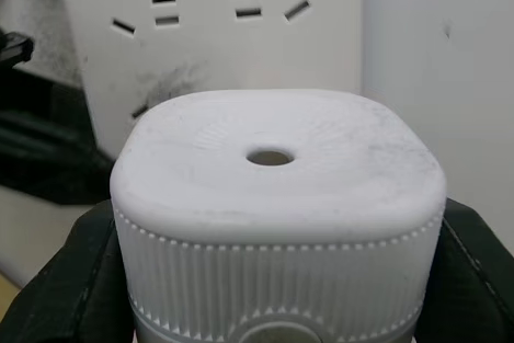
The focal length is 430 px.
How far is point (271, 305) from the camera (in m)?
0.063
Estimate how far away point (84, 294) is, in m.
0.061
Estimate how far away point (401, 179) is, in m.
0.066
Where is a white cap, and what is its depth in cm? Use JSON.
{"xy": [280, 212], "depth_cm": 6.0}
